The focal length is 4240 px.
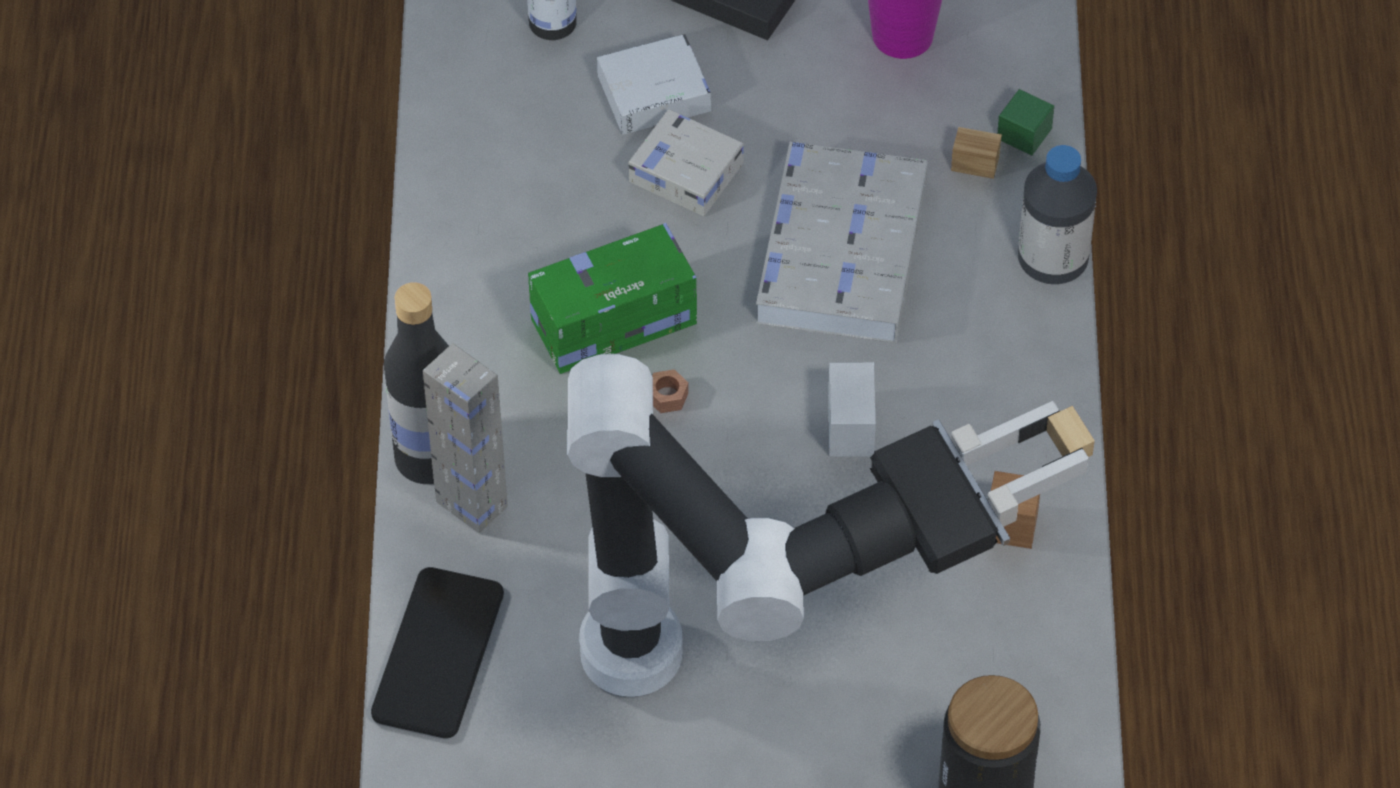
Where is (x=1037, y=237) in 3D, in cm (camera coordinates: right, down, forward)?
(29.5, -13.7, 369.8)

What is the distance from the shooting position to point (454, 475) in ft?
11.65

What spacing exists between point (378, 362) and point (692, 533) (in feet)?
4.87

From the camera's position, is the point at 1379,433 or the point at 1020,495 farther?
the point at 1379,433

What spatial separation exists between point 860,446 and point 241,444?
1.14 m

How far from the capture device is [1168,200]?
4764mm

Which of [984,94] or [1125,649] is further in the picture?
[1125,649]

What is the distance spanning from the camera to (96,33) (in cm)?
490.9

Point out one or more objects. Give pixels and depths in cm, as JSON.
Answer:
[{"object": "block", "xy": [851, 409], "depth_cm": 360.7}]

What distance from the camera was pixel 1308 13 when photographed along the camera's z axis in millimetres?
4919

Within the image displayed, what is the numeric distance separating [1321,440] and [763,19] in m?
1.01

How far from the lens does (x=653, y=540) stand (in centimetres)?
337.0

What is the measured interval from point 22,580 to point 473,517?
1047 mm

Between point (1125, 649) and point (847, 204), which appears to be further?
point (1125, 649)

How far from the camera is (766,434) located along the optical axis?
3.65 meters

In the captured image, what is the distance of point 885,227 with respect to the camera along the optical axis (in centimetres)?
374.3

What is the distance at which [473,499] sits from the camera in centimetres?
355.6

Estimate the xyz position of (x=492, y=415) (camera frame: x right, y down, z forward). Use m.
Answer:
(-0.171, 0.018, 3.486)
